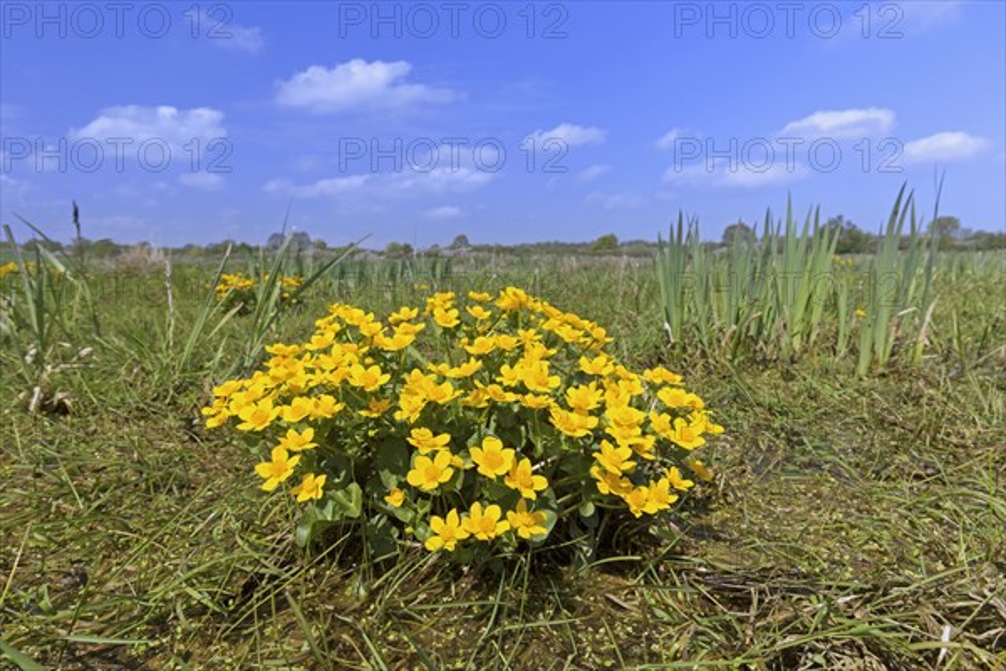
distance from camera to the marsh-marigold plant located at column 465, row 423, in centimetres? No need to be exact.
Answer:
approx. 62 cm
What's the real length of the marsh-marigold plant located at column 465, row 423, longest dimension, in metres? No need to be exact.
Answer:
approx. 0.44 m
